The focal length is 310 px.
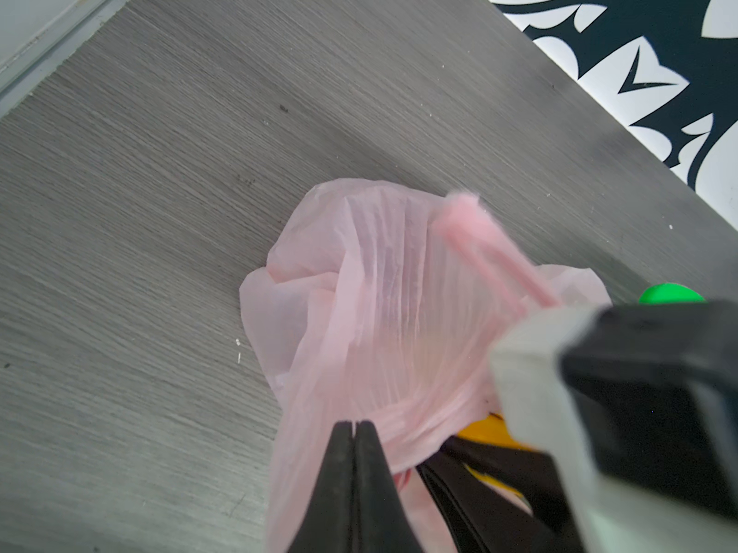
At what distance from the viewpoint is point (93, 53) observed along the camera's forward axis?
0.227m

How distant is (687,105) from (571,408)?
2.205ft

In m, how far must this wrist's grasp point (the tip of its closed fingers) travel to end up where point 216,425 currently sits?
0.173

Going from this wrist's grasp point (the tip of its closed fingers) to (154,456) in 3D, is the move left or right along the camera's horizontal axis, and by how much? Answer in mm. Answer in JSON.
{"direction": "left", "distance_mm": 139}

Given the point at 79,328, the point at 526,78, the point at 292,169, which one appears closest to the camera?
the point at 79,328

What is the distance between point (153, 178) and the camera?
0.757ft

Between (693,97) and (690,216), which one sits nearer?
(693,97)

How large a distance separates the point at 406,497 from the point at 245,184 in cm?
23.8

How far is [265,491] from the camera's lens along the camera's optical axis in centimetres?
22.8

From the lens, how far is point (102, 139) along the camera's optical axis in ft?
0.725

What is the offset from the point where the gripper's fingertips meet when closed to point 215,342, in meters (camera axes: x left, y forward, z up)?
(0.110, 0.134, 0.001)

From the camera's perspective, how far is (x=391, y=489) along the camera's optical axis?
0.226 ft

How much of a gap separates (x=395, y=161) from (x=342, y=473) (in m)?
0.300

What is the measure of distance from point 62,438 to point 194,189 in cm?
17.9

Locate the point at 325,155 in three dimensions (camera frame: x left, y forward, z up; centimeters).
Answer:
(4.3, 29.4, 11.0)

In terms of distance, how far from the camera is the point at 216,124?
0.843 ft

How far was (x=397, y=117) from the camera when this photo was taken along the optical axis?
1.106 feet

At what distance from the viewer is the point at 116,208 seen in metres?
0.218

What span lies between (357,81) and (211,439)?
337mm

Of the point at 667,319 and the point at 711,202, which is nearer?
the point at 667,319

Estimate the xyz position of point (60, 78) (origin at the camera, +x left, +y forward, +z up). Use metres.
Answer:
(0.236, 0.216, 0.141)

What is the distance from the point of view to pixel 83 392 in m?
0.195

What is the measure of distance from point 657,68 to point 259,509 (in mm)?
714

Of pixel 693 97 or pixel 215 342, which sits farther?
pixel 693 97

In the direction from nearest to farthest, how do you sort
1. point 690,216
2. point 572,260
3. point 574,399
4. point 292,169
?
point 574,399 → point 292,169 → point 572,260 → point 690,216

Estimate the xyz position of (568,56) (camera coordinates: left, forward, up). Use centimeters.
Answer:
(-31.2, 49.3, 32.5)

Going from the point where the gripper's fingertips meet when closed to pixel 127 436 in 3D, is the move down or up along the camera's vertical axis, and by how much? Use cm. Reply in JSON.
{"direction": "down", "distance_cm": 5.2}
